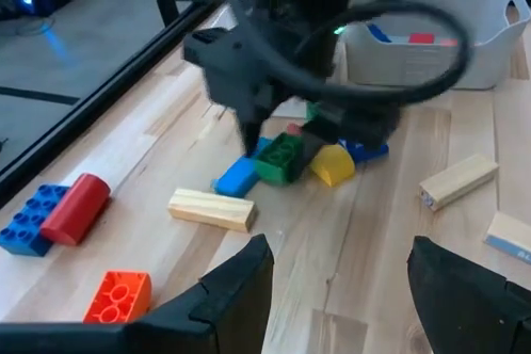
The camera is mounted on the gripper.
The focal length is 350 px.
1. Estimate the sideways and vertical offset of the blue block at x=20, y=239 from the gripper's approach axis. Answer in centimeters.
left 24.6 cm; down 7.4 cm
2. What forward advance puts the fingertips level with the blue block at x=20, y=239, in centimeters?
15.4 cm
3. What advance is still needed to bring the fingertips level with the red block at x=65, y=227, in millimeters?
162 mm
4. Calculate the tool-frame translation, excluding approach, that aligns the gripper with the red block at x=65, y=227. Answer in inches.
left 8.4 in; down 2.7 in
